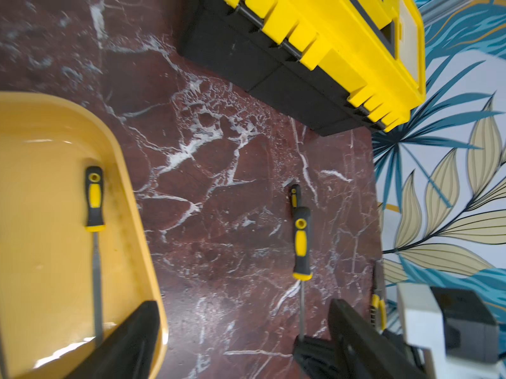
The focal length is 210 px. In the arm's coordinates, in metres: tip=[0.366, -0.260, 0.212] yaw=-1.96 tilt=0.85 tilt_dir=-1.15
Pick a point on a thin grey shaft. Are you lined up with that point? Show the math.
Thin grey shaft: pixel (0, 358)
Spot straight below the gripper: (141, 251)
Gap right in the picture ≈ -0.106 m
Gap up in the picture ≈ -0.071 m
Picture right, in the arm's axes = (cos(yaw), sin(yaw)) = (cos(-1.96), sin(-1.96)) = (-0.379, -0.925)
Picture up, in the arm's axes = (-sin(yaw), cos(yaw)) = (0.925, -0.379)
Move = gap right × picture right + gap up × picture up = -0.106 × (-0.379, -0.925) + (-0.071) × (0.925, -0.379) = (-0.026, 0.125) m
Target = tip + move = (0.366, -0.260) + (-0.026, 0.125) = (0.340, -0.135) m
Distance to move = √((-0.026)² + 0.125²) = 0.128 m
Lined up (within 0.02 m)? 0.128 ≥ 0.02, so no
